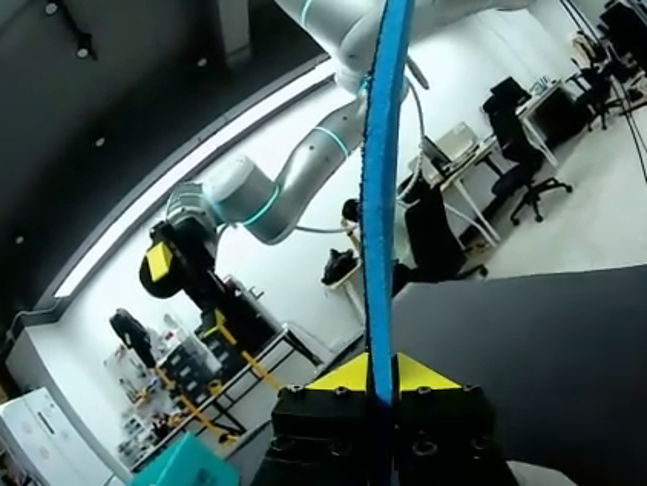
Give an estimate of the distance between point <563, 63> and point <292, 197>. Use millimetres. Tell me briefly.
The vector from point <563, 63> to point <292, 197> has a length of 5132 millimetres.
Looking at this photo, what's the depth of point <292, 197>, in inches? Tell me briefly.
The distance from the camera to point <292, 197> is 24.1 inches.
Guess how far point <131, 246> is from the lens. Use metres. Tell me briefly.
Looking through the camera, point <131, 246> is about 3.040 metres away.
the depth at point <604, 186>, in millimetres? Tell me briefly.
Seen from the camera, point <604, 186> lies at a depth of 1772 millimetres.
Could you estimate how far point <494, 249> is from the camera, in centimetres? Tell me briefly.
The camera sees point <494, 249> at a depth of 266.2 centimetres.
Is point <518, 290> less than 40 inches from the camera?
yes
